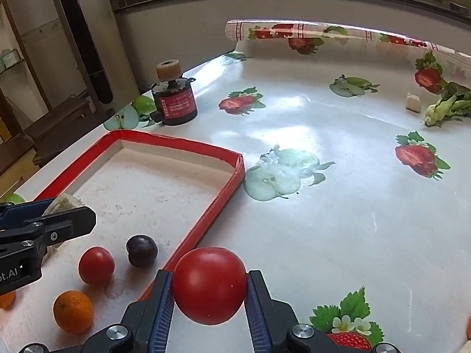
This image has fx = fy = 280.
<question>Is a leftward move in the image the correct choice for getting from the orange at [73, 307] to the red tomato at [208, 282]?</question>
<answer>No</answer>
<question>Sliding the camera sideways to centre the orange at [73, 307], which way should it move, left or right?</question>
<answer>Left</answer>
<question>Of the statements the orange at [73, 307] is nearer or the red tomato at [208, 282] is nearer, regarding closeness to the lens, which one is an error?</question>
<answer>The orange is nearer</answer>
